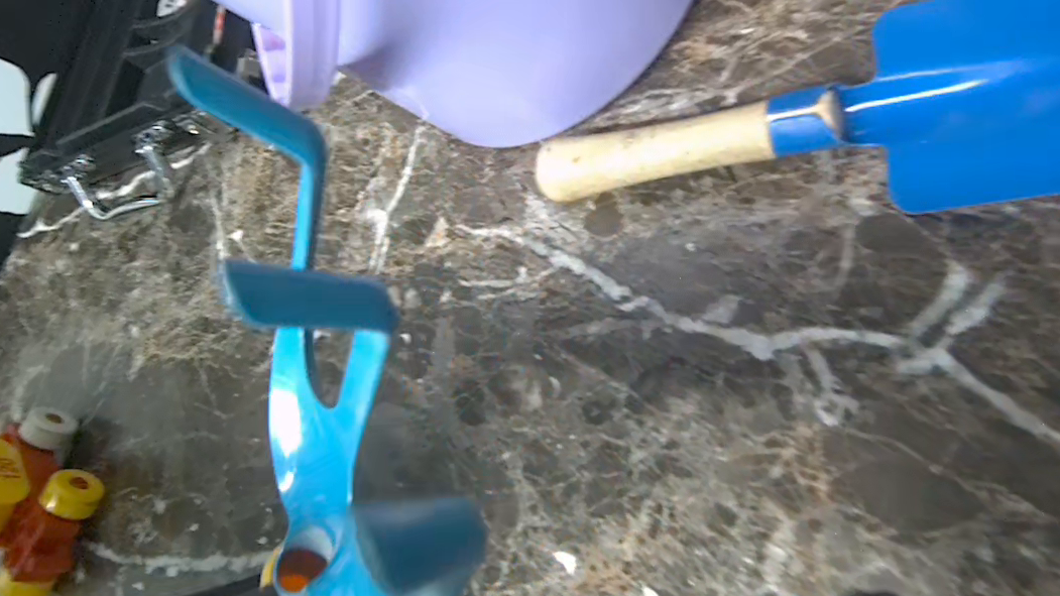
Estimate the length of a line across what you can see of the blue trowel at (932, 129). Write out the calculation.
True size: about 5.9 cm
Edge pixels: (912, 5), (946, 210)
Size in the image = sqrt((946 - 912)^2 + (210 - 5)^2) = 208 px
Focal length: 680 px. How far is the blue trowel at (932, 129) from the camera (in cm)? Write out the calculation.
Depth = focal length * true size / size in the image = 680 * 5.9 / 208 = 19.3 cm
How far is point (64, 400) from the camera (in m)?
0.445
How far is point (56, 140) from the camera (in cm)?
53.9
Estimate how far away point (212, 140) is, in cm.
45.0
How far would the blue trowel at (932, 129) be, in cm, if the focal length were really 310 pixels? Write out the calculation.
Depth = focal length * true size / size in the image = 310 * 5.9 / 208 = 8.8 cm
